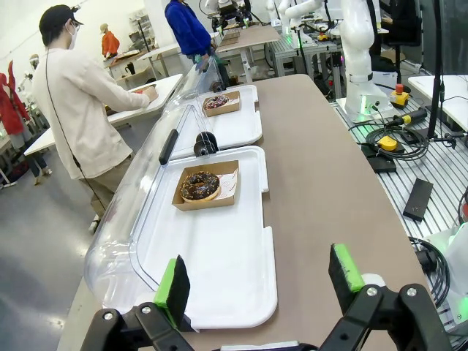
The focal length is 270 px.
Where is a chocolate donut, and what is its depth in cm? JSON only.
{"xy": [200, 186], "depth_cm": 59.2}
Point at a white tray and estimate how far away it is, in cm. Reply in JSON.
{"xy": [223, 244], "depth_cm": 48.3}
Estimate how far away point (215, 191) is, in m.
0.572
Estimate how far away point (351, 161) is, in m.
0.584
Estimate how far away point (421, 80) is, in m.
1.008
